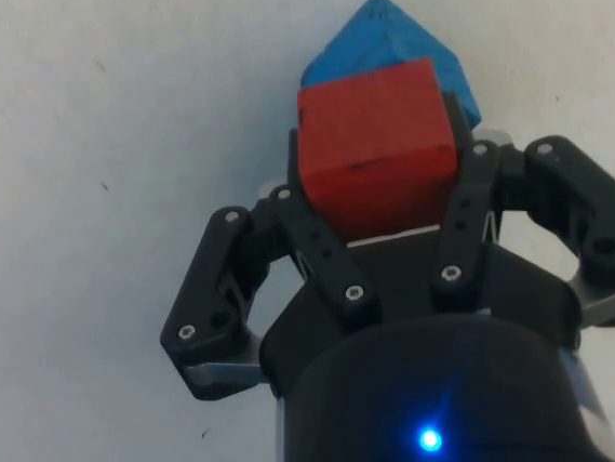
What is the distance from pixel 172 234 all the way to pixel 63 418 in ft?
0.701

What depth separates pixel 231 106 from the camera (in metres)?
0.304

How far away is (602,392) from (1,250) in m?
0.407

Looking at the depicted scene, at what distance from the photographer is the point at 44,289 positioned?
1.275ft

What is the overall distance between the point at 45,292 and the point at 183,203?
0.113 meters

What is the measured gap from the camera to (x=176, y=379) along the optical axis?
0.454 meters

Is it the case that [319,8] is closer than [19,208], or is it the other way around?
[319,8]

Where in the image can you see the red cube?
(378, 144)

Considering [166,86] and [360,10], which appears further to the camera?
[166,86]

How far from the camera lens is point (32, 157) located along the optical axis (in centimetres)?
32.3

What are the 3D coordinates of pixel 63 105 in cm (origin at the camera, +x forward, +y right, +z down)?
(30.3, -11.2, -5.8)

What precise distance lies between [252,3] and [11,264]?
211 millimetres

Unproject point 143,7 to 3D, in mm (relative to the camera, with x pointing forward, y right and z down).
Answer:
(271, -68, -92)

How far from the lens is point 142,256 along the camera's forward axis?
371 mm

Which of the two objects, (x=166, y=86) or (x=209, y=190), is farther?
(x=209, y=190)

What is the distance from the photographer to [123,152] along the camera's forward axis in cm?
32.1

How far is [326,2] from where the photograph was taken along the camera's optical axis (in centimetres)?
27.1

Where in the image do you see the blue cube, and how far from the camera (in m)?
(411, 37), 0.248 m

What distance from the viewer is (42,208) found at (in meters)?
0.345
